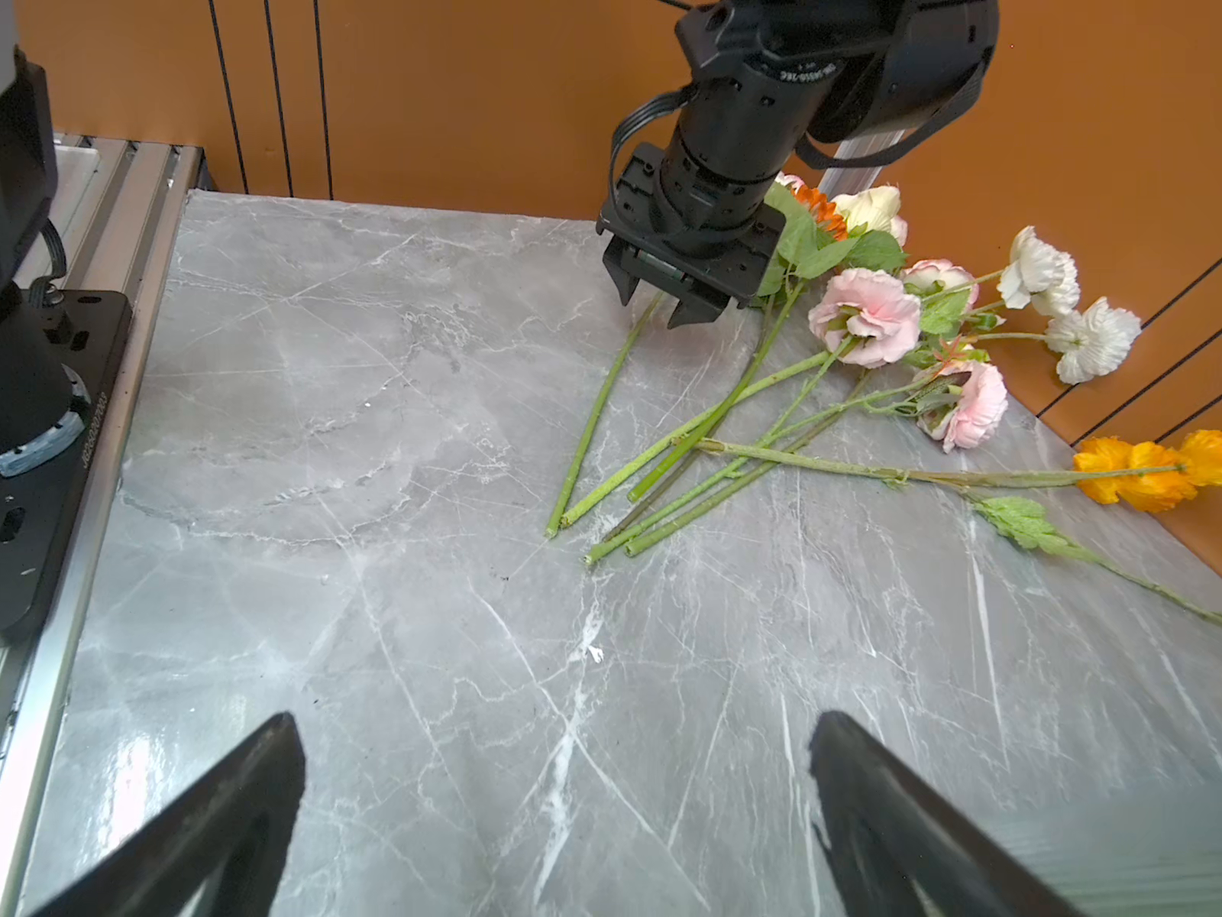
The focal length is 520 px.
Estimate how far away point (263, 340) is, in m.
0.317
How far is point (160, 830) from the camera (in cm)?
6.7
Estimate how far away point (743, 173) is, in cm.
24.5
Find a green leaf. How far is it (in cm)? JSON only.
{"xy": [1014, 513], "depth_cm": 36.3}
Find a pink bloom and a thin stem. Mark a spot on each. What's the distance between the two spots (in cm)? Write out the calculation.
Pink bloom: pixel (867, 294), depth ≈ 39.3 cm
Thin stem: pixel (597, 409), depth ≈ 34.2 cm
Offset across the image ≈ 22.7 cm
Depth offset = 39.3 - 34.2 = 5.1 cm
Distance = √(offset across the image² + depth offset²) = √(22.7² + 5.1²) = 23.3 cm
